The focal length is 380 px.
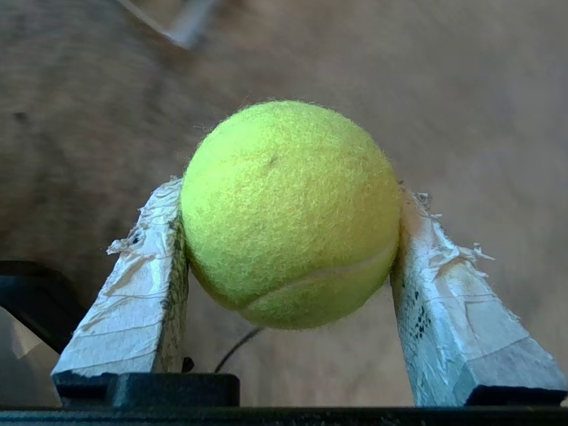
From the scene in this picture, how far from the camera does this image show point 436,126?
1.773 ft

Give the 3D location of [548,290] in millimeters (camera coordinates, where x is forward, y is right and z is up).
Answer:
(560, 370, -109)

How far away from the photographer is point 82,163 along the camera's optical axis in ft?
1.689

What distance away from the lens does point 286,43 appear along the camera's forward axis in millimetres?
521

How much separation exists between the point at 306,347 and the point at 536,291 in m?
0.334

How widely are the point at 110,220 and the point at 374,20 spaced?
45.8 centimetres

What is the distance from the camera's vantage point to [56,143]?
1.678 ft

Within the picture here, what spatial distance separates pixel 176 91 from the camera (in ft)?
1.698

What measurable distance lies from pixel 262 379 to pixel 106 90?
46.5 cm

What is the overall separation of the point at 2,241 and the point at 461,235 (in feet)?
2.143

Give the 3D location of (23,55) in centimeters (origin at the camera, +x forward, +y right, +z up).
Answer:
(50.3, -36.7, 22.2)

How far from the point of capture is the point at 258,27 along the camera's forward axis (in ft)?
1.703

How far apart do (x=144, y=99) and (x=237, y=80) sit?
0.433 feet

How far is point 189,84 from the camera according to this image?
0.518 meters

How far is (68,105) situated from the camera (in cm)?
51.0

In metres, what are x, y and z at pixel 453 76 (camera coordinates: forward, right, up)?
(0.539, 0.231, 0.187)

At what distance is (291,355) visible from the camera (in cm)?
54.2

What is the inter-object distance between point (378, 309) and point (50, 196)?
0.494 metres
